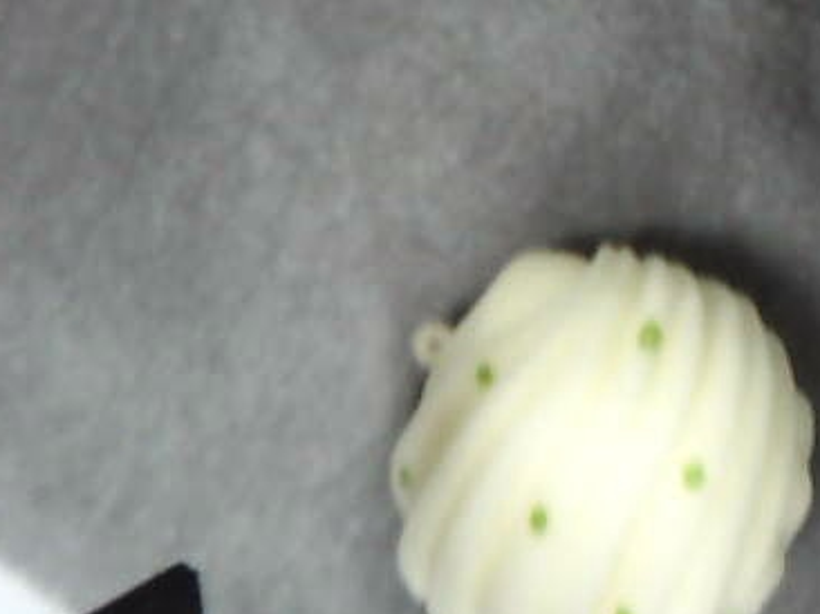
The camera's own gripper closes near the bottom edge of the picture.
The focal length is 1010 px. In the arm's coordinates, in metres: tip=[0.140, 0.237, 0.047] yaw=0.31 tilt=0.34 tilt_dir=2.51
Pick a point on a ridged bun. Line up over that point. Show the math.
Ridged bun: pixel (606, 469)
Going straight down, the gripper lands at: (539, 591)
Error right in the image ≈ 0.008 m
Error up in the image ≈ 0.015 m
Image right, in the arm's axes = (cos(yaw), sin(yaw)) = (cos(0.31), sin(0.31)) = (0.952, 0.305)
Image up, in the arm's axes = (-sin(yaw), cos(yaw)) = (-0.305, 0.952)
Move = error right × image right + error up × image up = 0.008 × (0.952, 0.305) + 0.015 × (-0.305, 0.952) = (0.003, 0.017) m
Target = tip + move = (0.140, 0.237) + (0.003, 0.017) = (0.143, 0.254) m
Distance to move = √(0.003² + 0.017²) = 0.017 m
Lined up before moving (within 0.02 m)? 0.017 < 0.02, so yes
